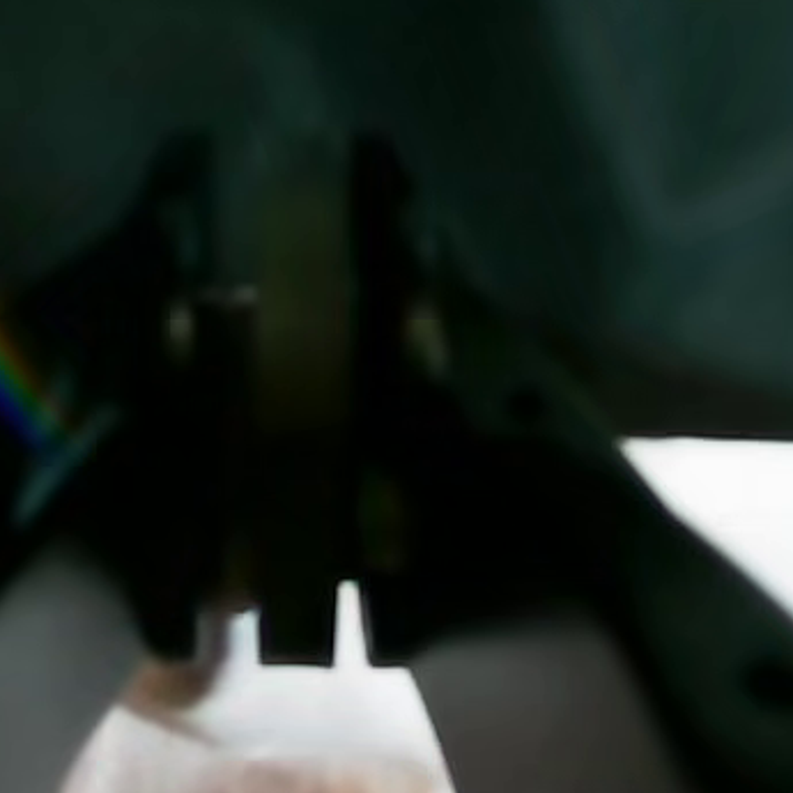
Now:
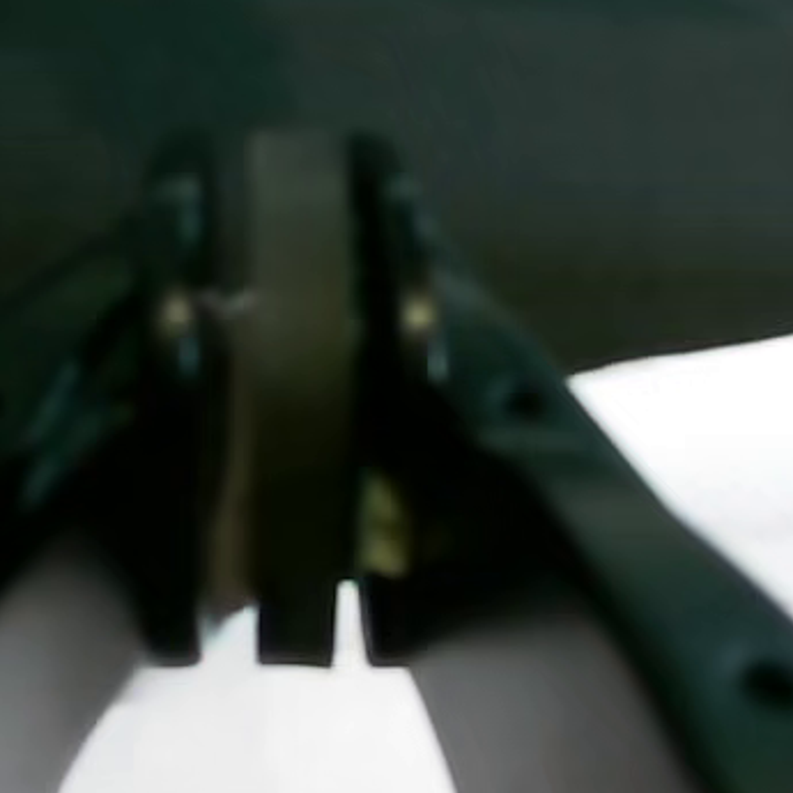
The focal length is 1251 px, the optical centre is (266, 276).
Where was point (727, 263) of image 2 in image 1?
out of view
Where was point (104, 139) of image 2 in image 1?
out of view
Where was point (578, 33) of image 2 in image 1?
out of view
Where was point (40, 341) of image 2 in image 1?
on the gripper
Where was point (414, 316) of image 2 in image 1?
on the gripper
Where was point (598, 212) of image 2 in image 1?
out of view
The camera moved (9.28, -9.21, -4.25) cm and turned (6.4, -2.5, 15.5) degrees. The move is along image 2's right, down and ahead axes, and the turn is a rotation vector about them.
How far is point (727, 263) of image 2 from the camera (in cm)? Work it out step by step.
In image 1: out of view, so can't triangulate
Depth by eye ≈ 33.8 cm
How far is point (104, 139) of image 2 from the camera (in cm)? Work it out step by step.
In image 1: out of view, so can't triangulate
Depth by eye ≈ 26.6 cm
